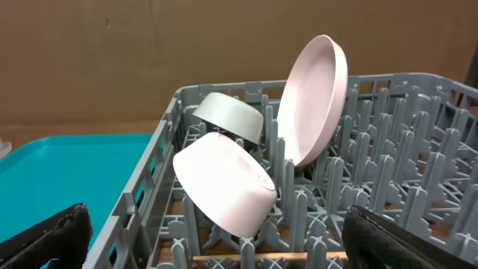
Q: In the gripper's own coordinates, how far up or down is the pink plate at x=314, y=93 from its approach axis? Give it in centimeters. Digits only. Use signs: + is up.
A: -4.8
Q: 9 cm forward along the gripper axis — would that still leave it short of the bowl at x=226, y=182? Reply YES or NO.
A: YES
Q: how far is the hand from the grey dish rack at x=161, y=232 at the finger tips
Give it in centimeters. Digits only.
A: 23.8
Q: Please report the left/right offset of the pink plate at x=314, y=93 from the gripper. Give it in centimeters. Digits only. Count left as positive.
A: -13.9
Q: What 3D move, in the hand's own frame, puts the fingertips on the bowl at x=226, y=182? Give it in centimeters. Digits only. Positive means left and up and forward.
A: [-0.9, -7.5, 11.9]
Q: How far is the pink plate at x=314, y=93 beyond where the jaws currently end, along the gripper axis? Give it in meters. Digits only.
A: 0.290
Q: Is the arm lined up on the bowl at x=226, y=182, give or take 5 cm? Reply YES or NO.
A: NO
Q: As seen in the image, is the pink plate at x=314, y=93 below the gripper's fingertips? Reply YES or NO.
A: NO
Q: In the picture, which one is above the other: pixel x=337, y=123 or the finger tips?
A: pixel x=337, y=123
